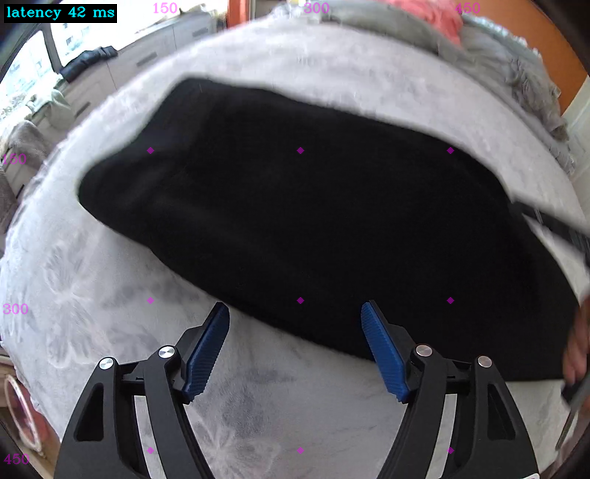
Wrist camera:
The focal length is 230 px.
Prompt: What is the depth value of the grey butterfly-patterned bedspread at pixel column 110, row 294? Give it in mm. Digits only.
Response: 120

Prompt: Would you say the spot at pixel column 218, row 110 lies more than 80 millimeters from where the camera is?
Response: Yep.

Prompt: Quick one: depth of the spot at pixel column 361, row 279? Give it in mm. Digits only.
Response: 132

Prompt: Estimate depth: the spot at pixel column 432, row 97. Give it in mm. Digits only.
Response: 296

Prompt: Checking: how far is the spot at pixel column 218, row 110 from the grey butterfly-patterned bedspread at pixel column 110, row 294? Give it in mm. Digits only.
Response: 156

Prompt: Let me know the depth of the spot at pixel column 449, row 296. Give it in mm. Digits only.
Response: 140

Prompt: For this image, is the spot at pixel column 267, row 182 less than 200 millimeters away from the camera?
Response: Yep.

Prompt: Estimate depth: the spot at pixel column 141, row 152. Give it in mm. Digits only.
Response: 117

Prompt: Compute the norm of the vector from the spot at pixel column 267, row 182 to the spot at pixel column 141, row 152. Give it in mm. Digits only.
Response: 91

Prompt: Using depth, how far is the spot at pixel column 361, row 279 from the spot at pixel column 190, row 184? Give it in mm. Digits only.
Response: 115

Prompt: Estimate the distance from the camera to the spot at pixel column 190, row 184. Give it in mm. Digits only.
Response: 120

